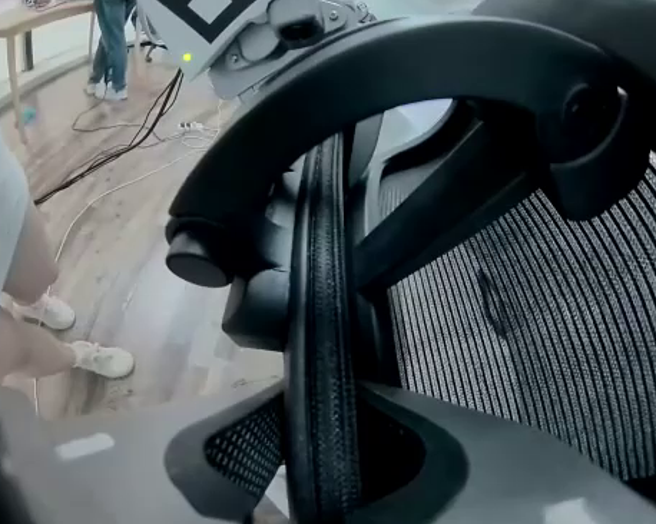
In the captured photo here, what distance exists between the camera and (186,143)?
49.74 inches

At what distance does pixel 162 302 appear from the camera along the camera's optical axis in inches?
31.04

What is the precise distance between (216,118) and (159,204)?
1093 mm

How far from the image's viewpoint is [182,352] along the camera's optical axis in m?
0.74

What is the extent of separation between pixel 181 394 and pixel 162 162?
1.30m

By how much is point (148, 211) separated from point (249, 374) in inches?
38.38

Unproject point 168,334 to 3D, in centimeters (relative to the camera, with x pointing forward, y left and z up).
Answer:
(74.6, 66.7, -29.2)

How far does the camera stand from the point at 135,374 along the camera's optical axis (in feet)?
1.96

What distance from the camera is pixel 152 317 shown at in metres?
0.74

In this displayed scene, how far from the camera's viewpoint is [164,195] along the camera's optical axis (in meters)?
1.01

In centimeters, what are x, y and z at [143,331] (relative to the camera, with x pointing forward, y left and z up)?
(69.2, 75.2, -27.1)

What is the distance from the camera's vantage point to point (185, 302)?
2.779 ft

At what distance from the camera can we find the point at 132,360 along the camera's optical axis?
61.3 cm

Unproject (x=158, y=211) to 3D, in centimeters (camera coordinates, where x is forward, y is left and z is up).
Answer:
(95.5, 88.7, 28.2)

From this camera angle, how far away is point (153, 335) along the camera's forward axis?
27.90 inches
